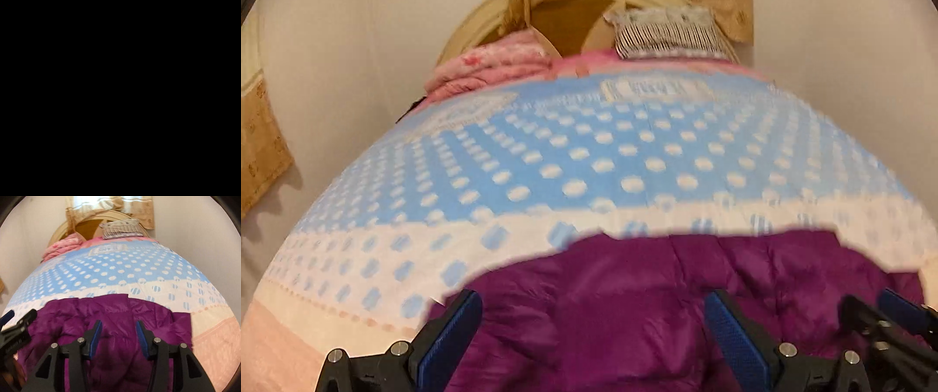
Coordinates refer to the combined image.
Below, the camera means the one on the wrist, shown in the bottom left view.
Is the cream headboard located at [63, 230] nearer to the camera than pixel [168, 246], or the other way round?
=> cream headboard located at [63, 230]
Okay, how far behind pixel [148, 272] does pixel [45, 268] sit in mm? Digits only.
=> 283
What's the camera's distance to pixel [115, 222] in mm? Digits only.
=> 1017
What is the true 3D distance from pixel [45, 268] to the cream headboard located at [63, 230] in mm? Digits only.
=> 1002
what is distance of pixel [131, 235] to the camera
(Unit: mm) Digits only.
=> 1006
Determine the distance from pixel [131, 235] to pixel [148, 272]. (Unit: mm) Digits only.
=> 988
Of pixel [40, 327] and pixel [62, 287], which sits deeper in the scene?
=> pixel [62, 287]
